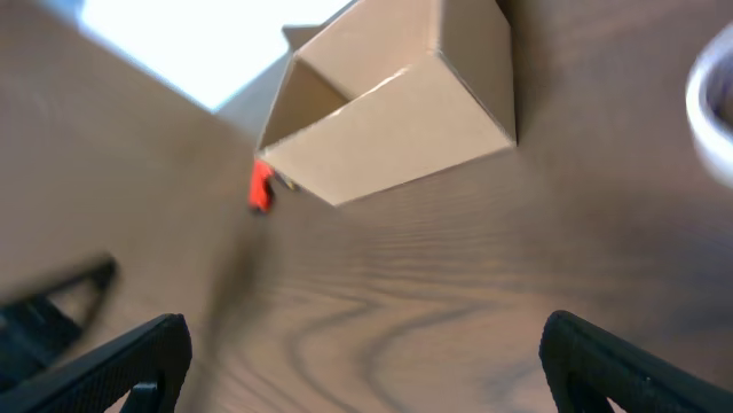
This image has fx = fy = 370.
How far across, left or right, is the white tape roll @ (711, 75) from the jaws? Measure in inches.
6.4 right
what depth is the white tape roll @ (711, 75) at
Measure in inches.
6.8
